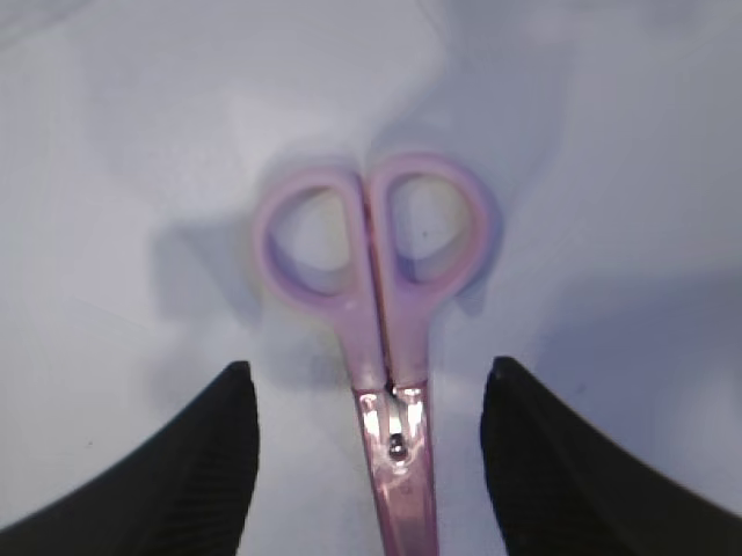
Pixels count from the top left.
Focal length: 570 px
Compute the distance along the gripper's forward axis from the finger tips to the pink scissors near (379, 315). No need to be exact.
0.02 metres

